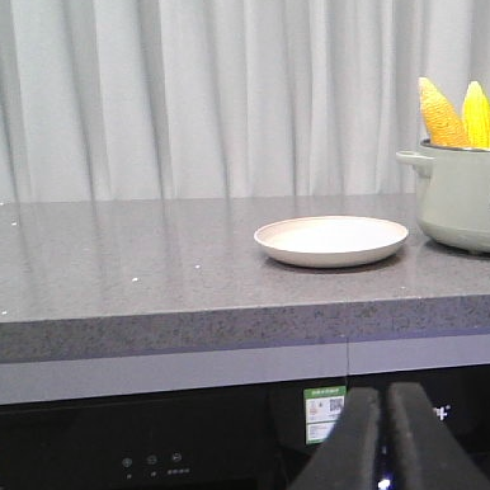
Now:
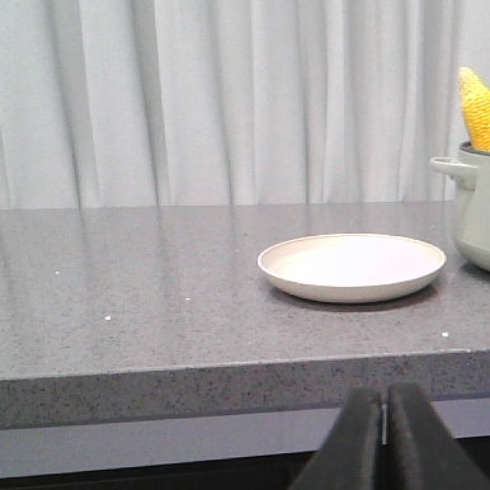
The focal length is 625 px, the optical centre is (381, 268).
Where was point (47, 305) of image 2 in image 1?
[84, 271]
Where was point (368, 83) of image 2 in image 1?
[348, 88]
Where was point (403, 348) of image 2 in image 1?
[369, 296]
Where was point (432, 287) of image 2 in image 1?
[396, 256]
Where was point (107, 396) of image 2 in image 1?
[141, 332]
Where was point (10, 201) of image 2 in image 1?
[32, 194]
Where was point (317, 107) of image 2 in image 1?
[303, 110]
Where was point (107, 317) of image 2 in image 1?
[134, 279]
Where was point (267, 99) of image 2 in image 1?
[258, 103]
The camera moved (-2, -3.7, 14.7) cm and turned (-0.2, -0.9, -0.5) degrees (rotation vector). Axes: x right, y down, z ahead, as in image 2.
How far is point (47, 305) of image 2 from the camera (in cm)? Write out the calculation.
In image 1: (84, 271)
Lens distortion: small
Without the rotation = (84, 271) rotated by (0.2, 0.9, 0.5) degrees = (96, 266)
Shift in x = 96 - 47 = 49 px
Pixels from centre = 96 - 381 = -285 px
Depth = (focal length * move right - pixels from centre * move ahead) / shift = (625 * (-2) - (-285) * 14.7) / 49 = (-1250 - (-4189.5)) / 49 = 2939.5 / 49 = 60.0 cm
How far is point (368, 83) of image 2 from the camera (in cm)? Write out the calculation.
In image 1: (348, 88)
Lens distortion: small
Without the rotation = (348, 88) rotated by (0.2, 0.9, 0.5) degrees = (359, 86)
Shift in x = 359 - 368 = -9 px, too small to triangulate
Depth ~ 105.5 cm
